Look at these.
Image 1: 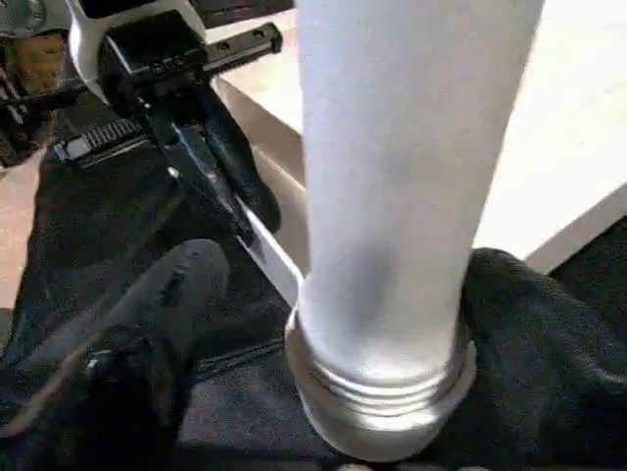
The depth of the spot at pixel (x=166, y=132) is 7 in.
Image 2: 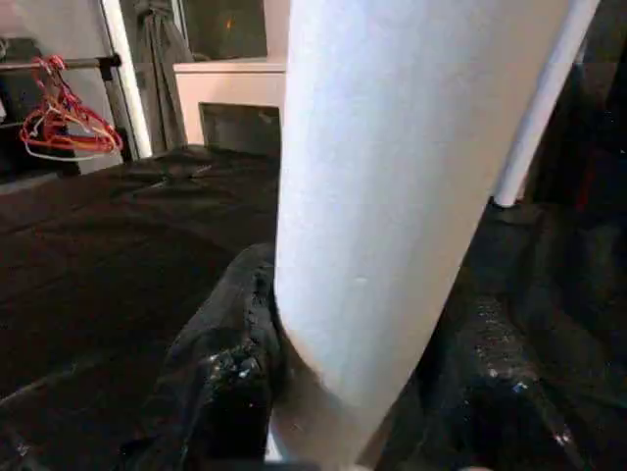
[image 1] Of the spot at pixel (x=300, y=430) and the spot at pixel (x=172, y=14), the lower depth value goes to the spot at pixel (x=300, y=430).
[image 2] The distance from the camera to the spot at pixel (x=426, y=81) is 2 in.
